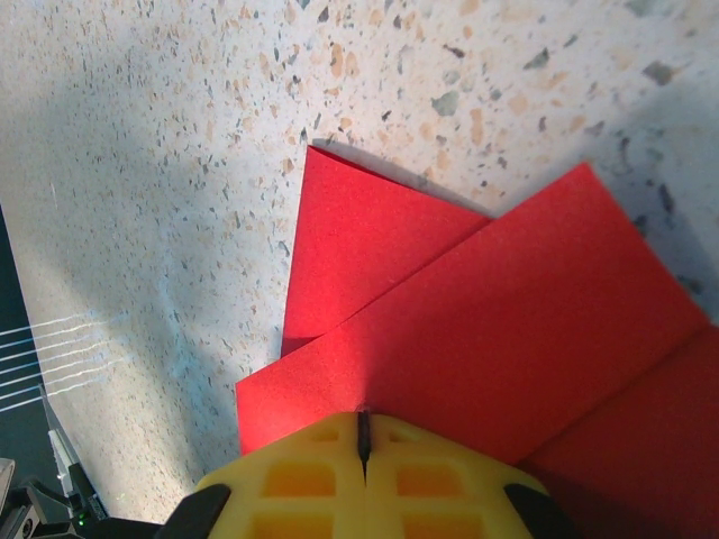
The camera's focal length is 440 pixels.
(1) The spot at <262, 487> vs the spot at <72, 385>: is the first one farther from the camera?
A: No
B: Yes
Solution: A
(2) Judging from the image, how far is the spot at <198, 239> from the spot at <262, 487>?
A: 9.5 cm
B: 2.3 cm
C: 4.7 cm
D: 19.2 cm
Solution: A
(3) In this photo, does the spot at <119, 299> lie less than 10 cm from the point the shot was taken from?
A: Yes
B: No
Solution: B
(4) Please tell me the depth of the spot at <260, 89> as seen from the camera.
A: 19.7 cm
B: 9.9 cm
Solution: B
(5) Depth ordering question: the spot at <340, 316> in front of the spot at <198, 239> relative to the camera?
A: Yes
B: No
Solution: A
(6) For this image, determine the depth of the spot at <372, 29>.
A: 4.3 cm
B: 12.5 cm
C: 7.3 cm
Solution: C
